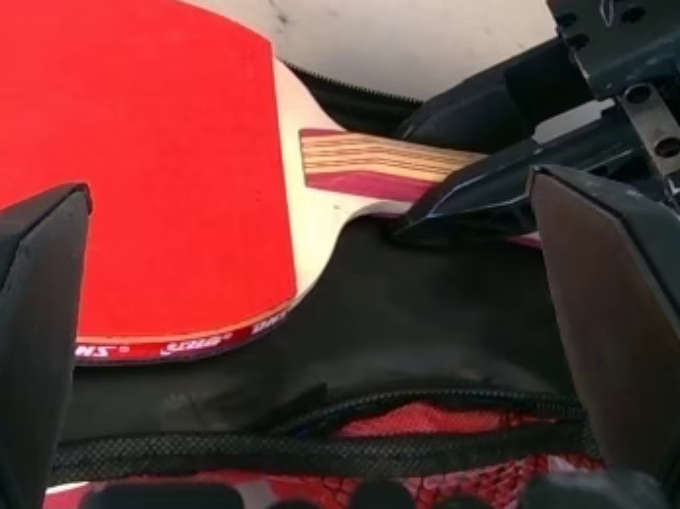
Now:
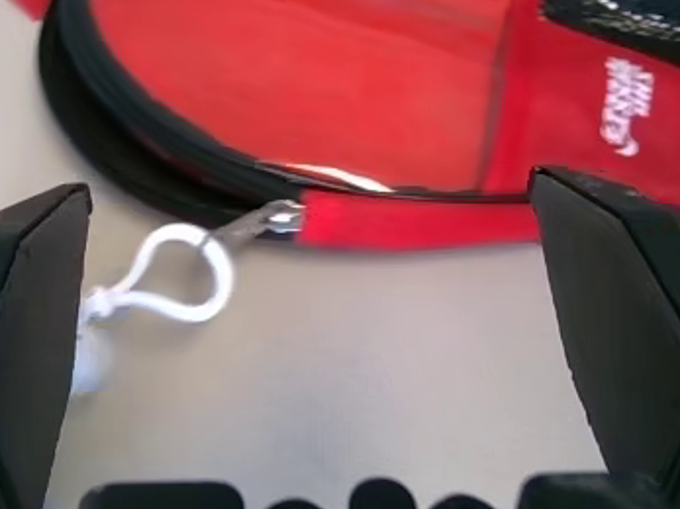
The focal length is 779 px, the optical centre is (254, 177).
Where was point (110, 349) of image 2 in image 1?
hidden
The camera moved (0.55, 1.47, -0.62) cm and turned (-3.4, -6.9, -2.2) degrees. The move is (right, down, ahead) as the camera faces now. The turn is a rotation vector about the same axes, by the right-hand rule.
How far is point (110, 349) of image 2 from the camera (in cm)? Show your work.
In image 1: hidden, so can't triangulate
Depth by eye ≈ 21.4 cm
